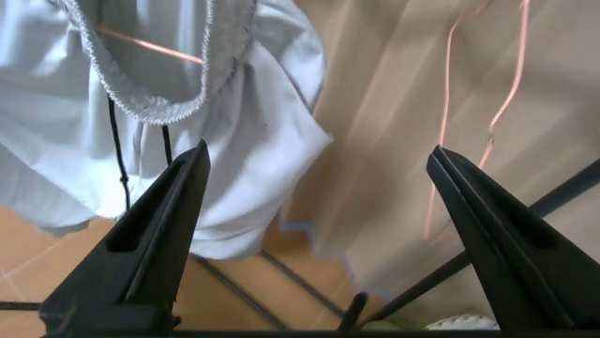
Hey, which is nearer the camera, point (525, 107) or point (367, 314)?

Point (525, 107)

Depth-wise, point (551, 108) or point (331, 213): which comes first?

Point (551, 108)

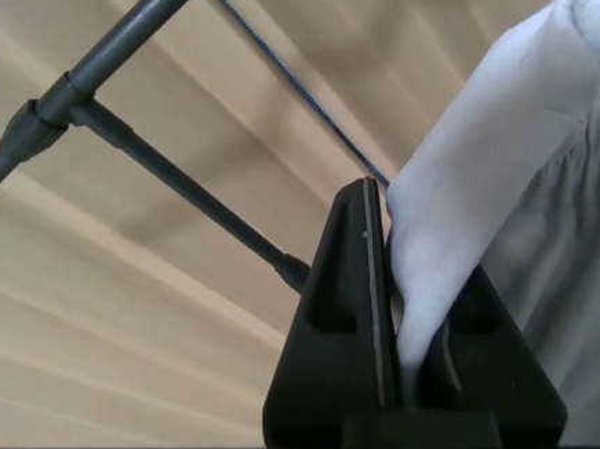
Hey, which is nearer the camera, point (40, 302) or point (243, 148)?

Point (243, 148)

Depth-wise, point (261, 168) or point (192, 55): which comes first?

Point (192, 55)

